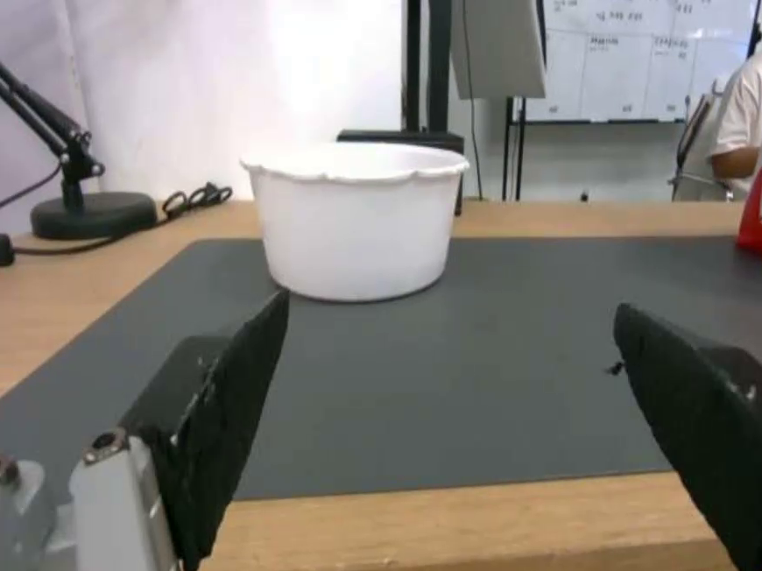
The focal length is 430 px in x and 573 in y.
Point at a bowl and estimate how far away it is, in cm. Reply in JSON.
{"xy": [357, 218], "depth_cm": 36.0}
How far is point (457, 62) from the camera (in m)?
2.04
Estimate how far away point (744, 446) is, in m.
0.08
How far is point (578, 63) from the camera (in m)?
2.78
